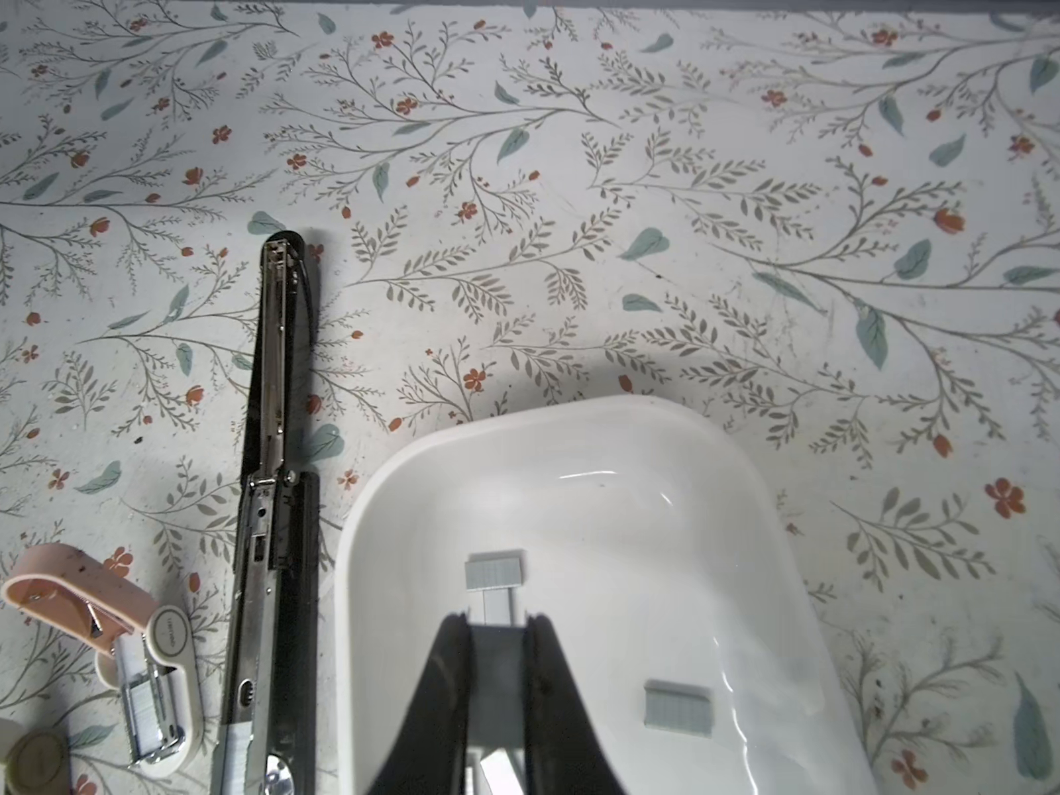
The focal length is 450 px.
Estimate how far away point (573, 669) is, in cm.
20.4
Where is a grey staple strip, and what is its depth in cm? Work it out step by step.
Position in the image: (678, 705)
Endpoints: (646, 702), (712, 713)
Apparent size = √((712 - 646)² + (713 - 702)²) = 67 px
Real size ≈ 2.7 cm
Distance from the camera = focal length · real size / apparent size = 450 · 2.7 / 67 = 18.1 cm
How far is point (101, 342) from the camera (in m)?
0.295
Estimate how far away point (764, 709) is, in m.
0.173
